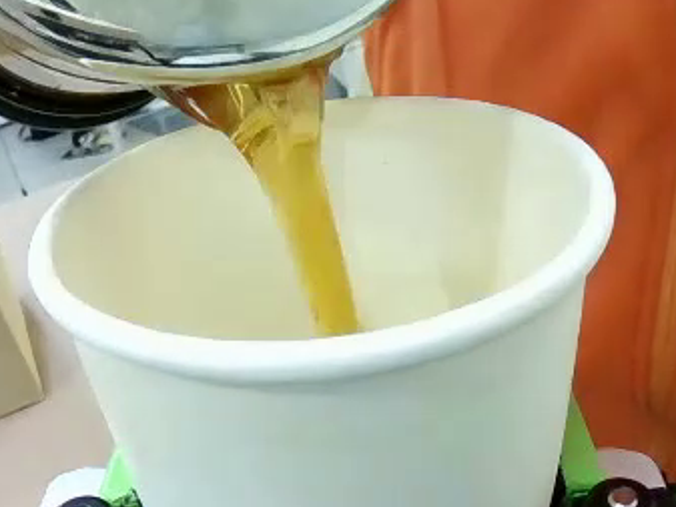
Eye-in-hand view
Q: Please verify whether the lens is less than 600 mm from pixel x=63, y=417. Write 1 for yes and 0 for no.
A: 1
Q: Is pixel x=73, y=359 at less than 200 mm from the camera? Write 1 for yes and 0 for no.
A: 0
Q: Does the camera see pixel x=63, y=333 at a greater distance than pixel x=75, y=391? Write 1 for yes and 0 for no.
A: 1
Q: Is pixel x=59, y=375 out past 770 mm from the camera? Write 1 for yes and 0 for no.
A: 0
Q: Estimate the true distance between pixel x=63, y=417 and pixel x=75, y=391. Answer in millimetres. Number only.
A: 24
